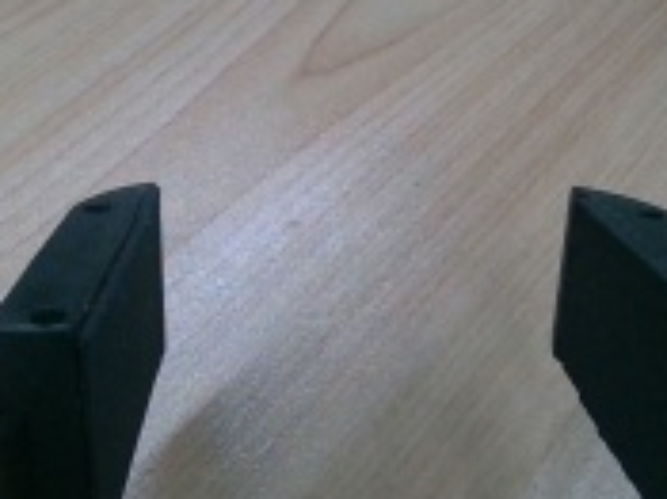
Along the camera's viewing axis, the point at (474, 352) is 12.7 centimeters out.
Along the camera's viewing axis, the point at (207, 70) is 15.2 centimeters out.
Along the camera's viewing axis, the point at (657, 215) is 9.1 centimeters out.
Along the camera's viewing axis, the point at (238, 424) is 11.8 centimeters out.
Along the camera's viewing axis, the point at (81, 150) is 14.1 centimeters out.
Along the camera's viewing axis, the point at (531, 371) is 12.6 centimeters out.
